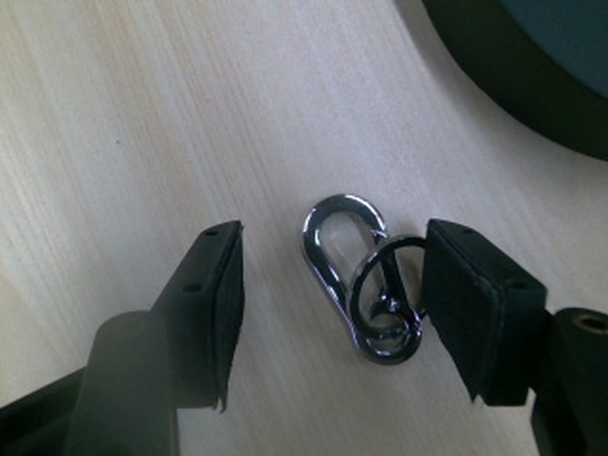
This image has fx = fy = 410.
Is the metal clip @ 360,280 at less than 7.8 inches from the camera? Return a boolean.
true

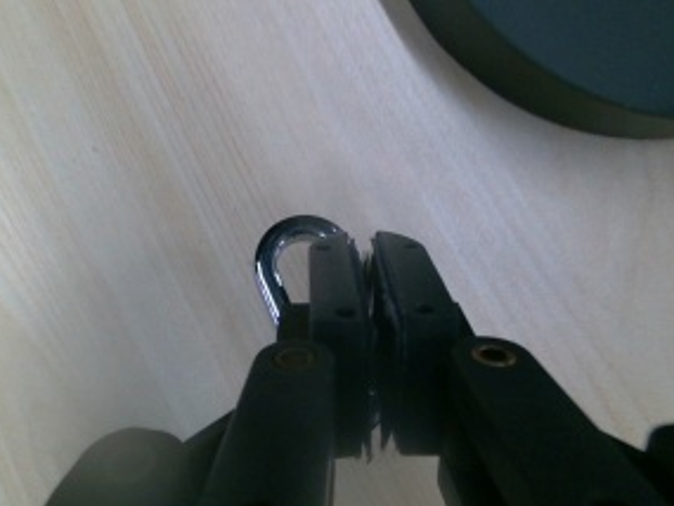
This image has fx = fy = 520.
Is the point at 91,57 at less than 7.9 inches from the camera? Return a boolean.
true

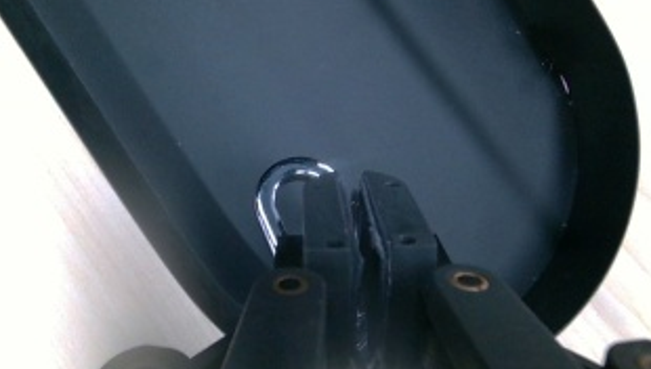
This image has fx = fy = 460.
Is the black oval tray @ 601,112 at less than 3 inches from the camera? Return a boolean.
false

